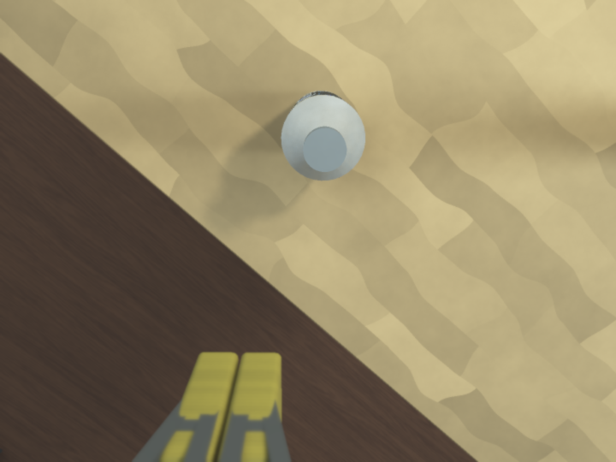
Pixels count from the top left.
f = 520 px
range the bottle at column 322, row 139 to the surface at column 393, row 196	244 millimeters
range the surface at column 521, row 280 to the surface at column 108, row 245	1251 millimeters
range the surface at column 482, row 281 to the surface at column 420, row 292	74 millimeters
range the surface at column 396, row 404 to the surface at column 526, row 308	1160 millimeters
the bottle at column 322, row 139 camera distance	351 millimeters
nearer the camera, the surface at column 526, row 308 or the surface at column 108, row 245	The surface at column 526, row 308
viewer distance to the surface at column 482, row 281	606 millimeters
